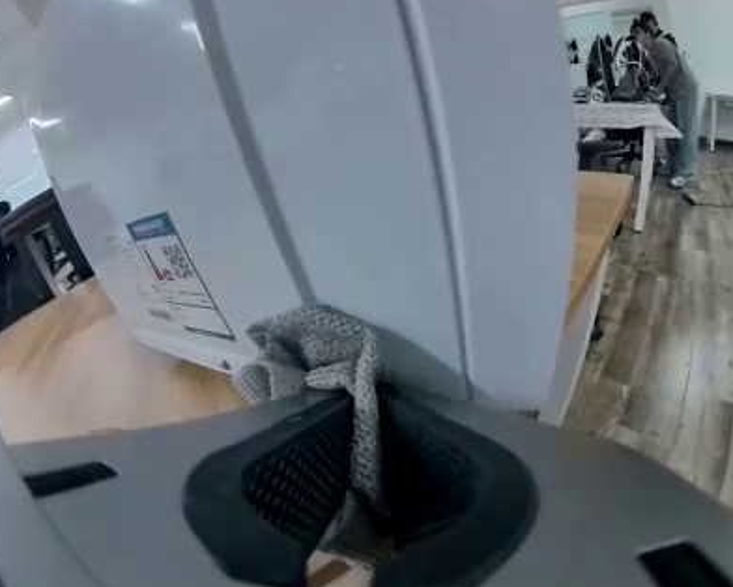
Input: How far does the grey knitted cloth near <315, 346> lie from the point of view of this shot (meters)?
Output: 0.111 meters
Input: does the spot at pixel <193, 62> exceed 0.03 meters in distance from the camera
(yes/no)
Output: Yes
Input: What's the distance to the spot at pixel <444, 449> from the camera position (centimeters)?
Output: 7.5 centimeters
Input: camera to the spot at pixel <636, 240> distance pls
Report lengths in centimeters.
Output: 128.5 centimeters
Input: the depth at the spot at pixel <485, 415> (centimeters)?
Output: 8.4 centimeters
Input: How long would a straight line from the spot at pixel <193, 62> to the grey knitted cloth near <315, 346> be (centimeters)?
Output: 10.3 centimeters
